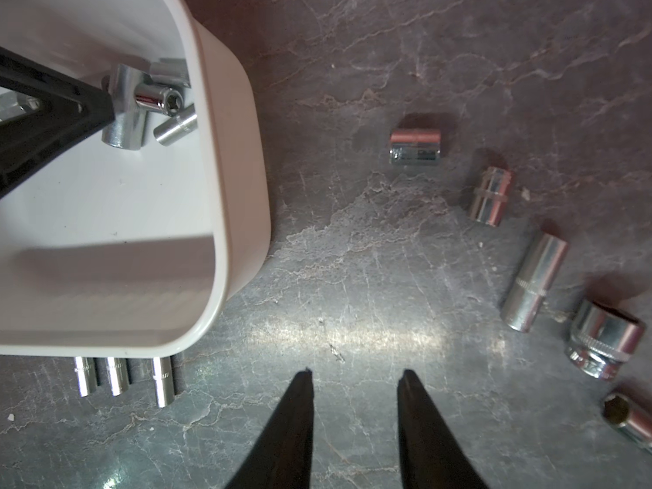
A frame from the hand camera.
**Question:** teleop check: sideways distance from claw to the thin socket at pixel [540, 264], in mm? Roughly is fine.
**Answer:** Right 92 millimeters

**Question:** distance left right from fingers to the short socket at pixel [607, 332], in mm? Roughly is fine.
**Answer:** Right 115 millimeters

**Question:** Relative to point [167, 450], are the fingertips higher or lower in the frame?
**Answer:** Higher

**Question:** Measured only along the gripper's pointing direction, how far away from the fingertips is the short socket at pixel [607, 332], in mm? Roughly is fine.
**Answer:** 37 millimeters

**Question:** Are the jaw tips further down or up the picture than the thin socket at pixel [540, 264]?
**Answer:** Down

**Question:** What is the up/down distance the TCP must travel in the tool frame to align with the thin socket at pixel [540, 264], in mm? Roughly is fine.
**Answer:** Up 7 millimeters

